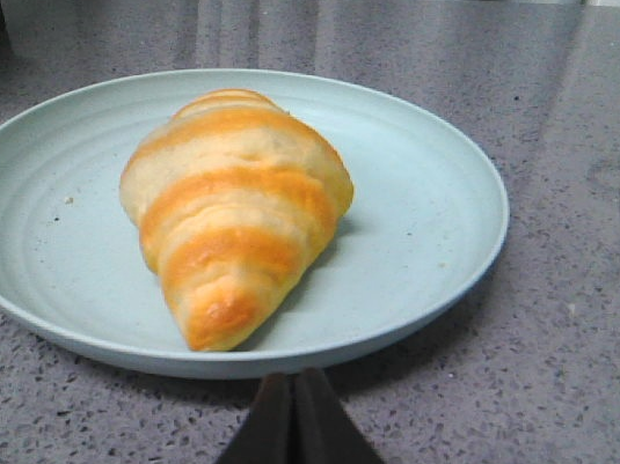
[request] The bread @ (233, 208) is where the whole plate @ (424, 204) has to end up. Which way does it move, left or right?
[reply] left
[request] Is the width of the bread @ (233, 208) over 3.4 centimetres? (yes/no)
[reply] yes
